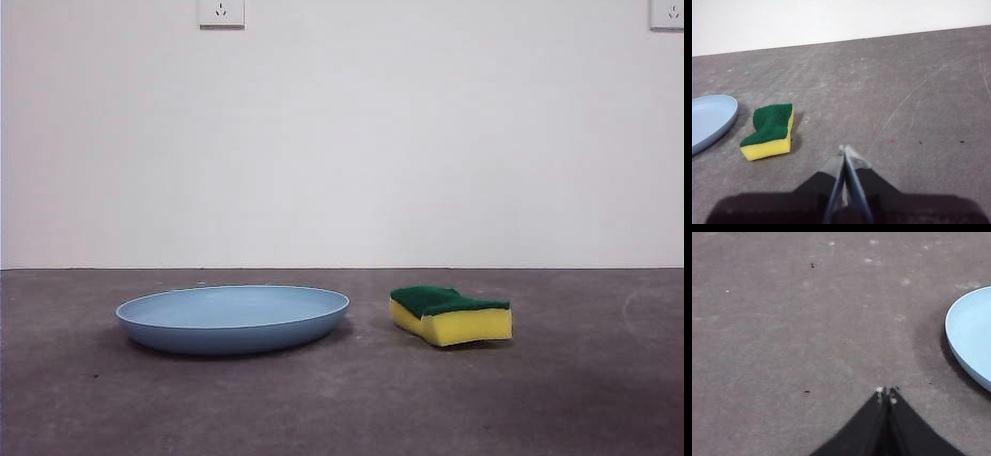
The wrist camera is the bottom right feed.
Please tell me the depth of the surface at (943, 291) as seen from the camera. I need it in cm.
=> Its depth is about 44.7cm.
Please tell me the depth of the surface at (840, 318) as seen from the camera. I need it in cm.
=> That's 40.3cm.
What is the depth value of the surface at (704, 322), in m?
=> Looks like 0.402m.
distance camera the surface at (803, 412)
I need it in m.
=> The surface at (803, 412) sits about 0.293m away.
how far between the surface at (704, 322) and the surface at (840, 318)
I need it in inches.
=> approx 5.4in
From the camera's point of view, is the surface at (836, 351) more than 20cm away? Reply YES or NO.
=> YES
